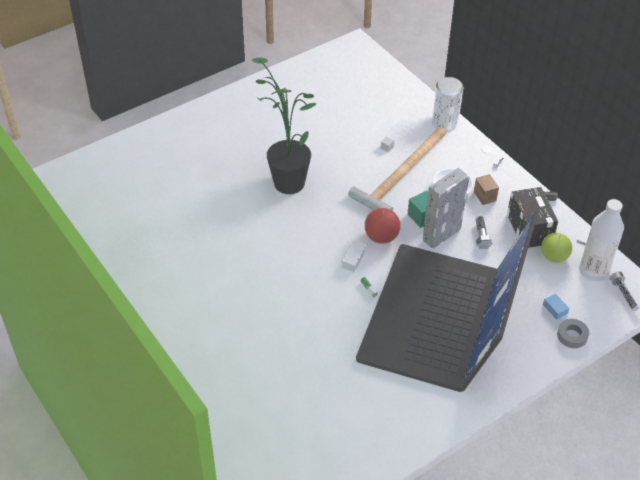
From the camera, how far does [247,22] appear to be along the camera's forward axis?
4014 millimetres

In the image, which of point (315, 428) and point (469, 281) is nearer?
point (315, 428)

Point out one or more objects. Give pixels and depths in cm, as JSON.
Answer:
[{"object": "box", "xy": [354, 256], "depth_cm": 229.1}]

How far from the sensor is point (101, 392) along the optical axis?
6.262ft

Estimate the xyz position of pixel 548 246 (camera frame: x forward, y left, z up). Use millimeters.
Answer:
(2280, -497, -14)

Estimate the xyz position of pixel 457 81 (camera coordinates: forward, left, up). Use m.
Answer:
(2.534, -0.332, 0.383)

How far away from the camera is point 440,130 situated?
8.399ft

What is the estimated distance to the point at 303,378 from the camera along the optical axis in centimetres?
210.6

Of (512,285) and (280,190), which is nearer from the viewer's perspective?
(512,285)

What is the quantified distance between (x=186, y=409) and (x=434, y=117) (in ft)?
4.581

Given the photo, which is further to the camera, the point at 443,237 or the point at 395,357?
the point at 443,237

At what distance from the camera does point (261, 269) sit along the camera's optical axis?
2.295 meters

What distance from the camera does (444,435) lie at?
202.2 centimetres

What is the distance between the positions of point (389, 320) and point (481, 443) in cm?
77.4

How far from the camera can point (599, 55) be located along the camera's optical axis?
264.0cm

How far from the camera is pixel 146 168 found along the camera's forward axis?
249.9 cm

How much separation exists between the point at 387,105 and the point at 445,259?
53.3cm

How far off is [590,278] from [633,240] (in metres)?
0.625
